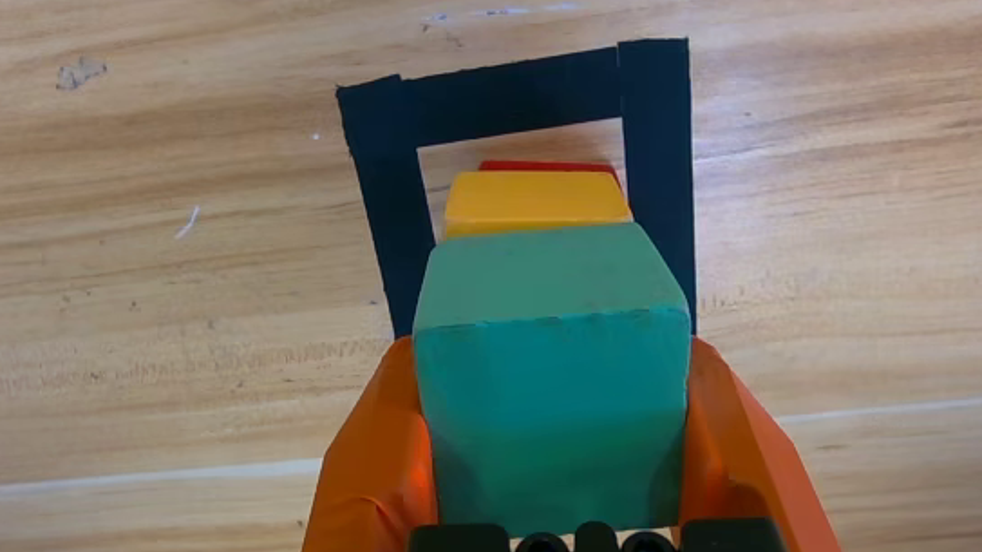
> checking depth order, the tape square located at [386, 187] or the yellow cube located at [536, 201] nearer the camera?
The yellow cube
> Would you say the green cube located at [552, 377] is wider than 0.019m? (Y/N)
Y
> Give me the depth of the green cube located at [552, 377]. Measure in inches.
4.3in
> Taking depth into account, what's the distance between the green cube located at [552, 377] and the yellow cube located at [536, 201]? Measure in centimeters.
5.9cm
